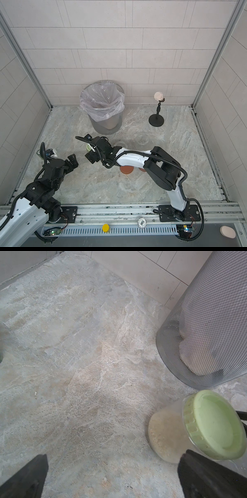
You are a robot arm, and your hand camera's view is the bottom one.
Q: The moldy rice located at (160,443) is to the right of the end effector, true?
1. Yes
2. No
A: 1
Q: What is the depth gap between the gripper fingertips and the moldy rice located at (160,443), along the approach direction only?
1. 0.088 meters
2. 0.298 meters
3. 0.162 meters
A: 1
